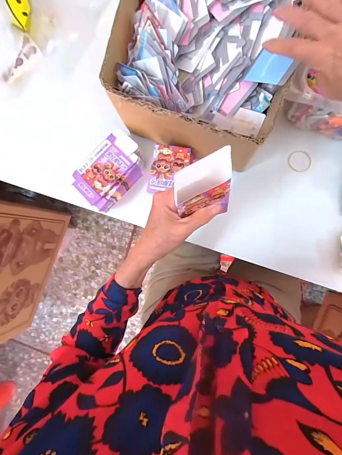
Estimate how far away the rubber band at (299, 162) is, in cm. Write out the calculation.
Endpoints: (287, 161), (311, 161)
Actual span ≈ 4.9 cm
Span in pixels = 311 - 287 = 24 px
Focal length ≈ 230 px
Depth = focal length · actual span / span in pixels = 230 · 4.9 / 24 = 47.0 cm
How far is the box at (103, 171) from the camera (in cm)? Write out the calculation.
Endpoints: (137, 144), (85, 198)
Actual span ≈ 15.2 cm
Span in pixels = √((137 - 85)² + (198 - 144)²) = 75 px
Depth = focal length · actual span / span in pixels = 230 · 15.2 / 75 = 46.6 cm
